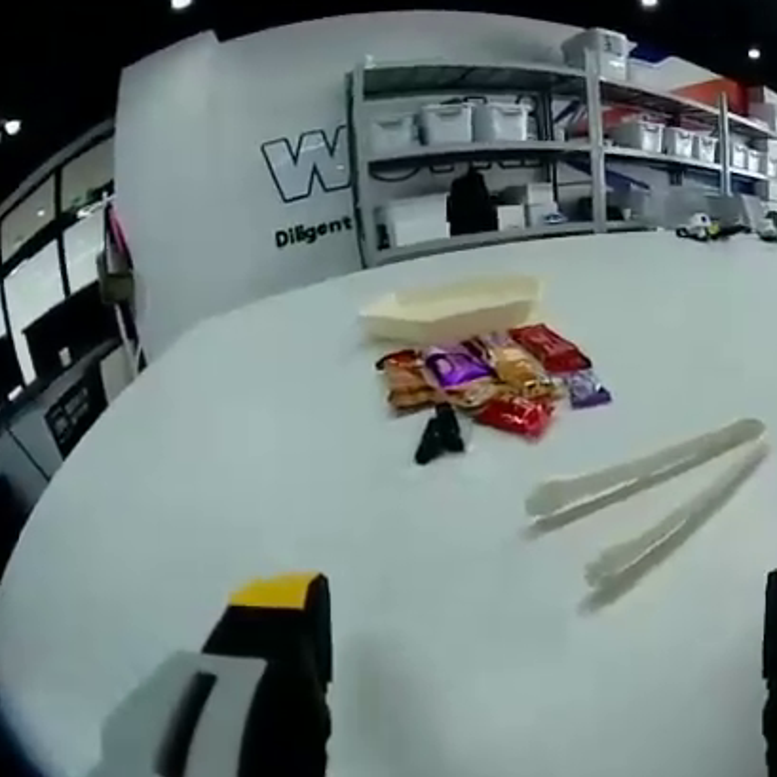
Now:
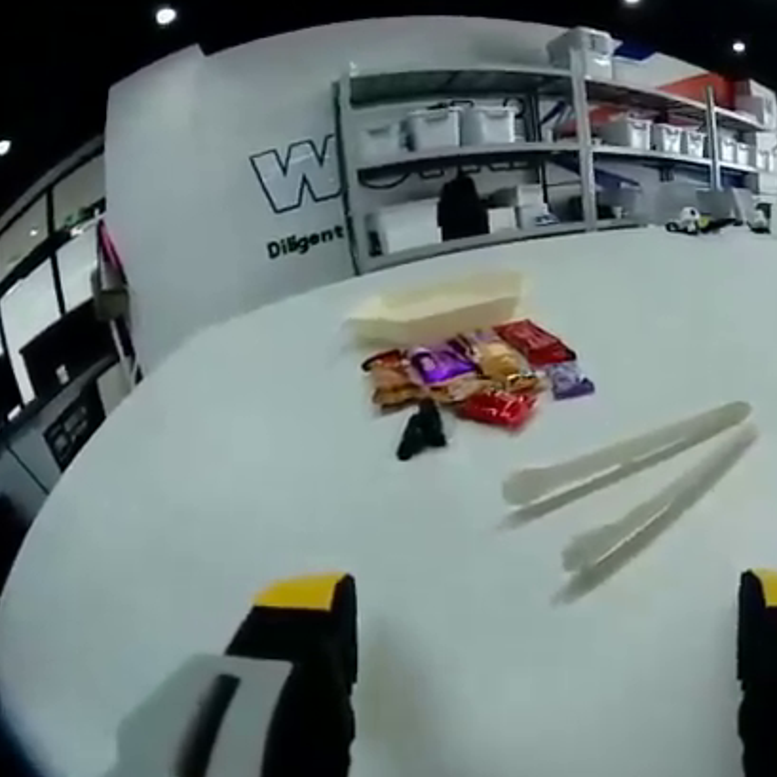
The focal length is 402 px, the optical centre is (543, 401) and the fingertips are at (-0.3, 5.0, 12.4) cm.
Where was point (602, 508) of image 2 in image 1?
[621, 521]
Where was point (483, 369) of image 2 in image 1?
[499, 374]
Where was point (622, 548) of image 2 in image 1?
[641, 561]
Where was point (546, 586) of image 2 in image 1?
[564, 599]
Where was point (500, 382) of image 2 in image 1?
[517, 388]
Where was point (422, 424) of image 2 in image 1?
[440, 428]
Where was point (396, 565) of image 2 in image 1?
[406, 573]
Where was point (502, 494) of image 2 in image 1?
[524, 506]
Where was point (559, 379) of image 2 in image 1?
[576, 387]
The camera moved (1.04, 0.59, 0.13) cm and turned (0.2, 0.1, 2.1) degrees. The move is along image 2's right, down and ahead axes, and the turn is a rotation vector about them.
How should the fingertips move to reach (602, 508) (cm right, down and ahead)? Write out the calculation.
Match in image 1: (621, 521)
Lens distortion: small
Corrected for the turn = (621, 521) rotated by (-0.2, -0.1, -2.1) degrees = (625, 520)
Shift in x = 625 − 602 = 23 px
Pixels from centre = 625 − 543 = 82 px
Depth = (focal length × move right − pixels from centre × move ahead) ÷ shift = (402 × 1.04 − 82 × 0.13) ÷ 23 = (418.08 − 10.66) ÷ 23 = 407.42 ÷ 23 = 17.7 cm
Right of the camera ≈ 2.7 cm
Down from the camera ≈ 4.9 cm
From the fingertips = (right, down, depth) − fingertips = (2.7, 4.9, 17.7) − (-0.3, 5.0, 12.4) = (3.0, -0.1, 5.3) cm
If I closed now, would that point be between the fingertips? no
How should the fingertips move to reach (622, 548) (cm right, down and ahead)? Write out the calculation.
Match in image 1: (641, 561)
Lens distortion: too large to triangulate
Estimated depth ≈ 14.6 cm
Right of the camera ≈ 3.0 cm
Down from the camera ≈ 5.7 cm
From the fingertips = (right, down, depth) − fingertips = (3.0, 5.7, 14.6) − (-0.3, 5.0, 12.4) = (3.3, 0.7, 2.2) cm
If I closed now, would that point be between the fingertips? no
